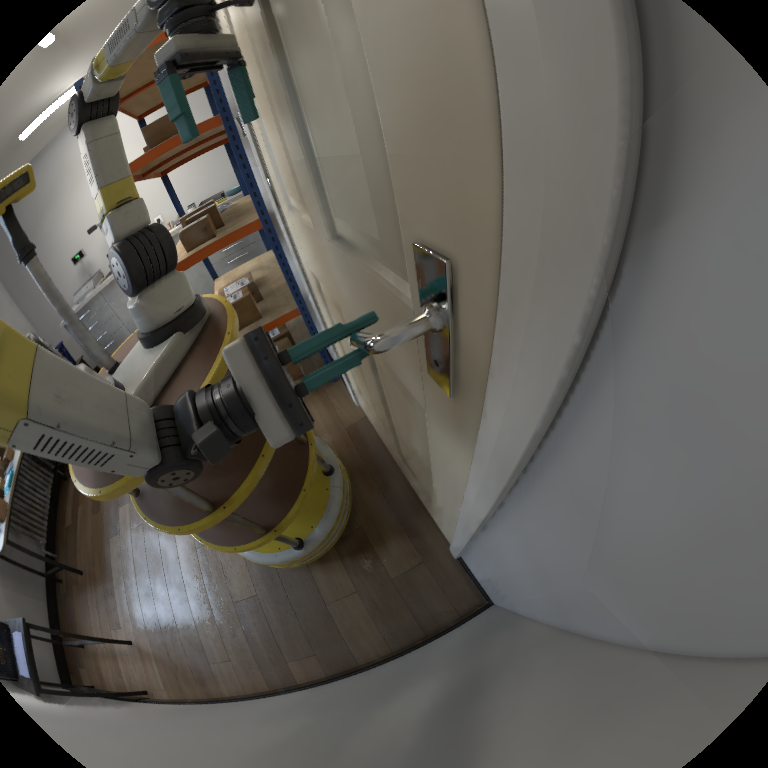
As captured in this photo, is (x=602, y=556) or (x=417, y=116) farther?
(x=602, y=556)

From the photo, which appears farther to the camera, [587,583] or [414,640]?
[414,640]

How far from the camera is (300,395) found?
0.28m

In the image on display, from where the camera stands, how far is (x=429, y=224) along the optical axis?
17.0 centimetres

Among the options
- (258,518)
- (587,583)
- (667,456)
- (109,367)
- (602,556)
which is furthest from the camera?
(258,518)

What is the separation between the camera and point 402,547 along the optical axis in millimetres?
1004

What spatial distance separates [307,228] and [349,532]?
1.07 metres

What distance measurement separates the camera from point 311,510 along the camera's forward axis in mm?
958

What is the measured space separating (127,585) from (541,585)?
2.02 metres

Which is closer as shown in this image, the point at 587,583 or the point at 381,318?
the point at 587,583

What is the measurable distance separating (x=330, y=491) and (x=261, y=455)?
0.48 metres

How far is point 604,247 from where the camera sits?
0.213ft

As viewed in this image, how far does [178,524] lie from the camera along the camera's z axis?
1.634 ft

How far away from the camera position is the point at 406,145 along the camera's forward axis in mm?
137

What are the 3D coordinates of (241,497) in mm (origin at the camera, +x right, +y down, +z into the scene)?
(-300, 239, 535)

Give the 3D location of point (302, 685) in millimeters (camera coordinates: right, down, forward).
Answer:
(-298, 1102, 631)

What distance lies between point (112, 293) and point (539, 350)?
3.06 meters

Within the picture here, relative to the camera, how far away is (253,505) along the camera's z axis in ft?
2.46

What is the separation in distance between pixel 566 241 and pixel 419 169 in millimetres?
113

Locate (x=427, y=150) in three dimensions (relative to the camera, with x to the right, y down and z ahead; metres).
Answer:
(0.024, -0.131, 0.126)

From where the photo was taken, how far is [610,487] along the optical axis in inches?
4.77

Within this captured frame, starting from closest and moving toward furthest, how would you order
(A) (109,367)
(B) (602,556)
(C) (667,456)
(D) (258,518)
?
(C) (667,456), (B) (602,556), (A) (109,367), (D) (258,518)

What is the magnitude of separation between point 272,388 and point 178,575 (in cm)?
151.8
